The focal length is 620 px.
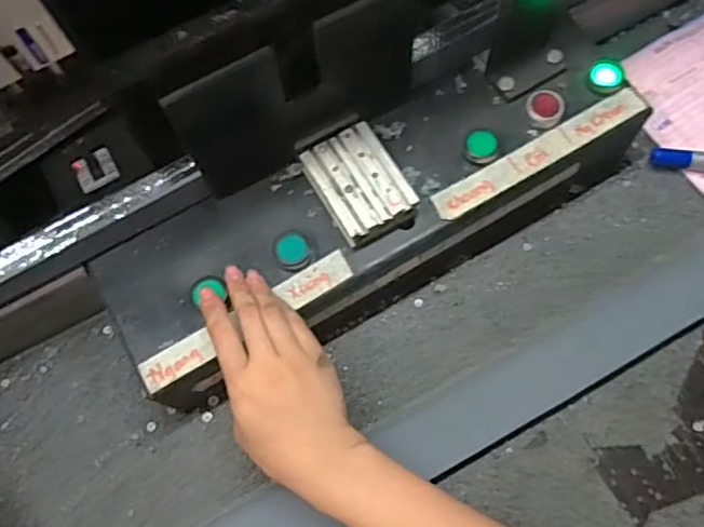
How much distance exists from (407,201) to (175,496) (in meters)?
0.294

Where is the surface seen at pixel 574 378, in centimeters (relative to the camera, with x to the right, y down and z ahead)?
(17.7, 9.2, 49.0)

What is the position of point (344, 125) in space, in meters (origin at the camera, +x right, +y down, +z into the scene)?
(-0.005, -0.106, 0.474)

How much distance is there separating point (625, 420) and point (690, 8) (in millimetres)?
418

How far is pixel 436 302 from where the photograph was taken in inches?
20.81

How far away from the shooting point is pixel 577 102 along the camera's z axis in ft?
1.643

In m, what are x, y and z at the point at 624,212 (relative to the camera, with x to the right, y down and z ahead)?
(0.244, -0.046, 0.550)

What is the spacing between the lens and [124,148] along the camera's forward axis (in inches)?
19.77

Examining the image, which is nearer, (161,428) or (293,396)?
(293,396)

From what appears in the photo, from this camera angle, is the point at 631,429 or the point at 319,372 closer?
the point at 319,372

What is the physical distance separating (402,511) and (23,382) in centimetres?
33.7

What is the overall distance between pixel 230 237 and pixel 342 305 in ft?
0.331

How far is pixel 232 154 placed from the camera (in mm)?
474

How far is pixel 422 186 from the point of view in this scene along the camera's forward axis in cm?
47.5

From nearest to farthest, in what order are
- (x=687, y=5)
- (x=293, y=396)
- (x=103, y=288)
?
(x=293, y=396) → (x=103, y=288) → (x=687, y=5)

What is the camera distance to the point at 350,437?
407 mm

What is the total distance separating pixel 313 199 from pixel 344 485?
0.212 metres

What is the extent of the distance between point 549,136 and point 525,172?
3.7 cm

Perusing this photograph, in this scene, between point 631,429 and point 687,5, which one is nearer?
point 631,429

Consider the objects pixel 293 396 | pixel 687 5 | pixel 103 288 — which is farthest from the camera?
pixel 687 5

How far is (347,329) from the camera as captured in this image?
1.730 ft

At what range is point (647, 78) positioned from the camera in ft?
1.934

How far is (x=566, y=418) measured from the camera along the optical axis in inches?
19.43
